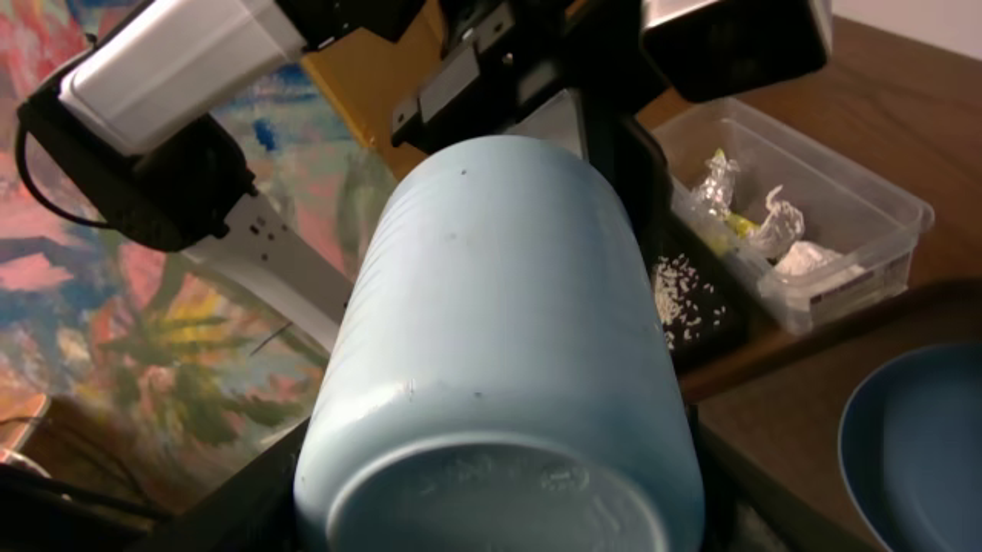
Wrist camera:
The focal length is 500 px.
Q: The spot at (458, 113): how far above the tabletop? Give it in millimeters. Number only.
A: 407
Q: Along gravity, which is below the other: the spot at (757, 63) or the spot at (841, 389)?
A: spot at (841, 389)
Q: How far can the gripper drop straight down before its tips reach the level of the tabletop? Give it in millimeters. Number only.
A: 386
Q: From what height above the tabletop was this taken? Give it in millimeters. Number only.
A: 465
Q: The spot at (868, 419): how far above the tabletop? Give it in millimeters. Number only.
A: 21
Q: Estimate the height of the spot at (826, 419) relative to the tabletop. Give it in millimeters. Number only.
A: 0
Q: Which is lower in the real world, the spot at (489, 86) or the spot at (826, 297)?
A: spot at (826, 297)
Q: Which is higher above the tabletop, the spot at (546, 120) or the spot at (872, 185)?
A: spot at (546, 120)
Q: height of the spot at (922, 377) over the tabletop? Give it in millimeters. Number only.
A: 23
